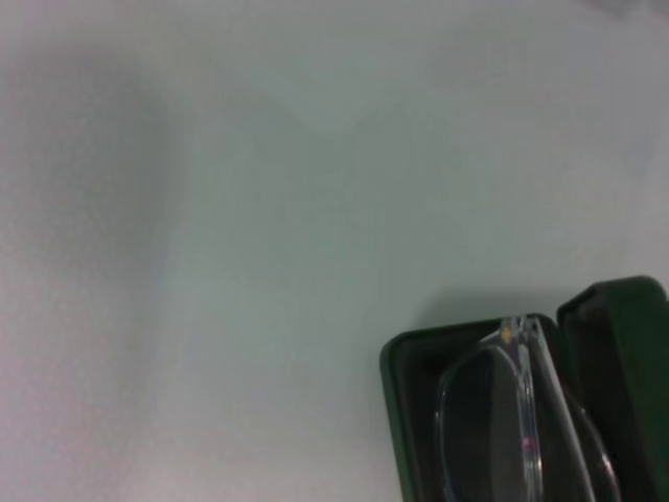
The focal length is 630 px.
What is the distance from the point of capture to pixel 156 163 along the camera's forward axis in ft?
0.810

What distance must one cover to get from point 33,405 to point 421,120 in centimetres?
18.4

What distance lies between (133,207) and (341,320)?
0.090 m

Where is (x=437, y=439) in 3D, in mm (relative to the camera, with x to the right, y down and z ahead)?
(34, 66, 225)

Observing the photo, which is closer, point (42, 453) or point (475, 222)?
point (42, 453)

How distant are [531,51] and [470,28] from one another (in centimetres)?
2.9

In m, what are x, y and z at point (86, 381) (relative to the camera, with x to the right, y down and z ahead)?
(-0.090, 0.045, 0.224)

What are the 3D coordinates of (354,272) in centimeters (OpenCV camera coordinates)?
(0.5, 0.7, 25.0)

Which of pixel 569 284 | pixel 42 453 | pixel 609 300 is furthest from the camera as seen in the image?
pixel 569 284

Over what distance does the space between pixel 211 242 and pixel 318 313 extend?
0.049 m

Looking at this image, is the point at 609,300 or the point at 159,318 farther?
the point at 159,318

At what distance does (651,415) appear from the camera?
17.5 centimetres

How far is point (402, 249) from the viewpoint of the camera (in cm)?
25.5

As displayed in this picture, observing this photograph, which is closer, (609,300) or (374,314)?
(609,300)

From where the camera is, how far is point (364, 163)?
0.858 ft

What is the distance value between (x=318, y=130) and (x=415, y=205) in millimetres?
51

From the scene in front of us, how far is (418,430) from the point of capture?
0.225 m

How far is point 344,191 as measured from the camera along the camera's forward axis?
257 mm

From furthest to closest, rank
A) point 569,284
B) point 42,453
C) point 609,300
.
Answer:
point 569,284
point 42,453
point 609,300

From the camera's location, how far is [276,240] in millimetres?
248

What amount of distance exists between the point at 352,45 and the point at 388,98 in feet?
0.092

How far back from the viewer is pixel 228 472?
0.737 ft

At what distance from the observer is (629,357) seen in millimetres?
180
